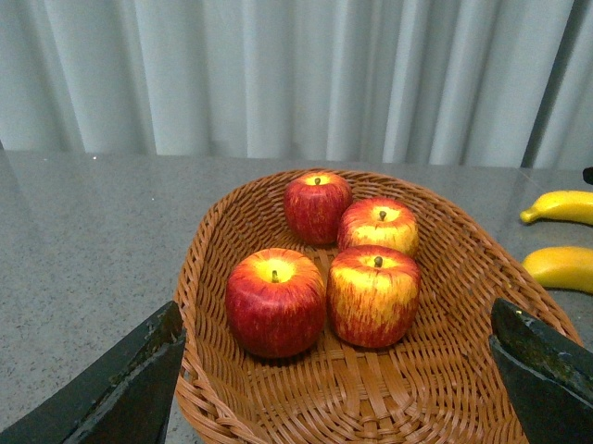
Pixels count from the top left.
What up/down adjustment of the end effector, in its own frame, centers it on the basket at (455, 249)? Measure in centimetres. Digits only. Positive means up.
-10.7
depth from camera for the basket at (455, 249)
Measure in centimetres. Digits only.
32.1
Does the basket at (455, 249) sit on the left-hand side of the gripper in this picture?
no
